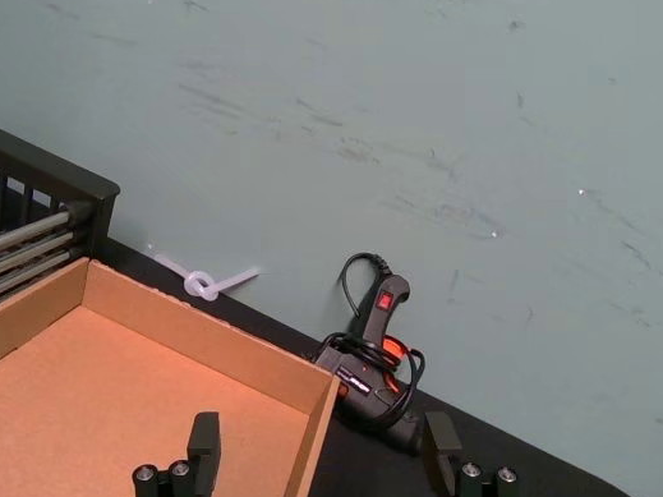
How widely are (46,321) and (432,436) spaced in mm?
274

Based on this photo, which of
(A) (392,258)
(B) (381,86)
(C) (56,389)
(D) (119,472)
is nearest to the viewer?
(D) (119,472)

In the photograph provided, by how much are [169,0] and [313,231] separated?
0.207 meters

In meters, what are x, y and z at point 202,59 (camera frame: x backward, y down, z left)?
(-0.391, -0.146, 0.100)

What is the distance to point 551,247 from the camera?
37.0 centimetres

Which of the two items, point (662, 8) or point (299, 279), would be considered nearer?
point (662, 8)

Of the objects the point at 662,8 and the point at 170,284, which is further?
the point at 170,284

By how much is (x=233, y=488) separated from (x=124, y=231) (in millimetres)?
272

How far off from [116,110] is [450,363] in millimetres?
350

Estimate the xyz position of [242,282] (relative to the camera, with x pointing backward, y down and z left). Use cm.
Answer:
(-43.8, 3.0, 7.9)

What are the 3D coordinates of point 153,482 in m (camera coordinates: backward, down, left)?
(-0.142, 0.069, 0.053)

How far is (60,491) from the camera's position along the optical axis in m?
0.233

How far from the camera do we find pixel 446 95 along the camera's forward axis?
1.173 feet

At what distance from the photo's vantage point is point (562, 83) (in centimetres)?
34.0

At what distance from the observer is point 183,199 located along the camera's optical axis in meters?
0.430

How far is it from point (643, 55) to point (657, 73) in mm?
14

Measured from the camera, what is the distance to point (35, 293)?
29.9cm

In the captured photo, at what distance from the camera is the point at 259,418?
1.084 feet

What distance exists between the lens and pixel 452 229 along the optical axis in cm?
38.3

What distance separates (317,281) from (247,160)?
114 mm

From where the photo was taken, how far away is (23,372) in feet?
0.943

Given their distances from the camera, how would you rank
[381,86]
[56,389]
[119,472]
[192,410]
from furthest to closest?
[381,86] → [192,410] → [56,389] → [119,472]
